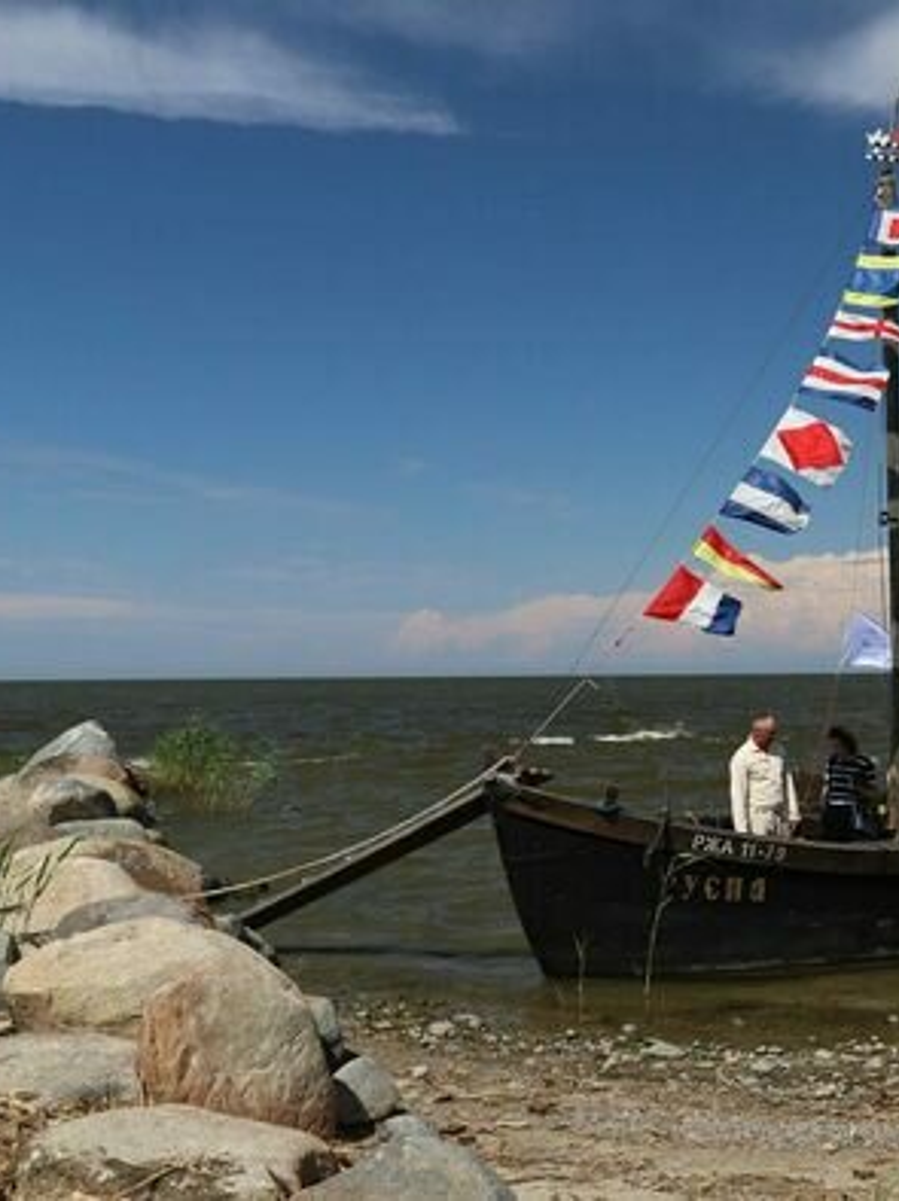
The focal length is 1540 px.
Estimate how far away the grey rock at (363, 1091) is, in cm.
673.4
